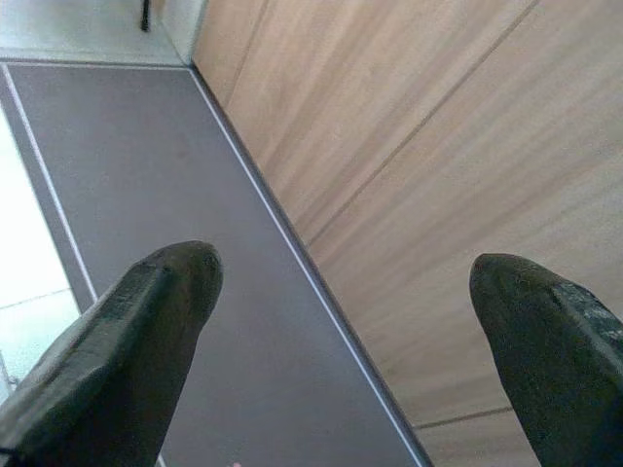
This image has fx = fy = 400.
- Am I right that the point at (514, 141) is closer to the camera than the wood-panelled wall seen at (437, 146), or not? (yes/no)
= Yes.
